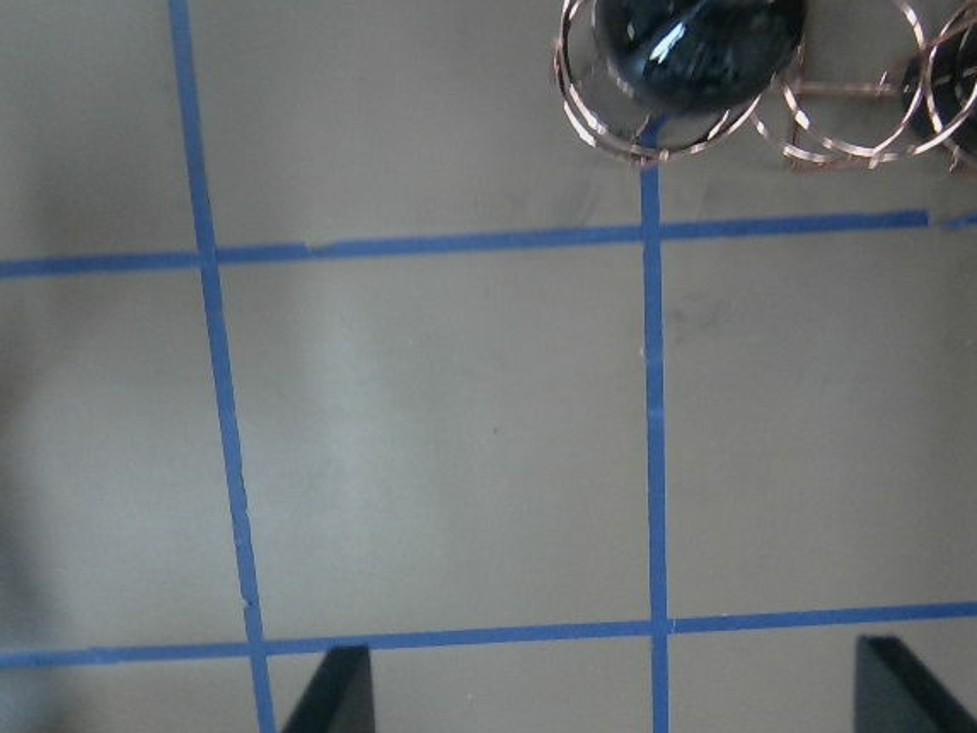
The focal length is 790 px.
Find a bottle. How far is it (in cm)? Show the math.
Pixel: (694, 33)
Opposite edges: (597, 36), (802, 36)
Apparent size = 802 − 597 = 205 px
Physical size ≈ 6.8 cm
Distance from the camera = focal length × physical size / apparent size = 790 × 6.8 / 205 = 26.2 cm
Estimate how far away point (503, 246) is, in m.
0.431
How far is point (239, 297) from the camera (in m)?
0.435
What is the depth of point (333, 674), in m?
0.131
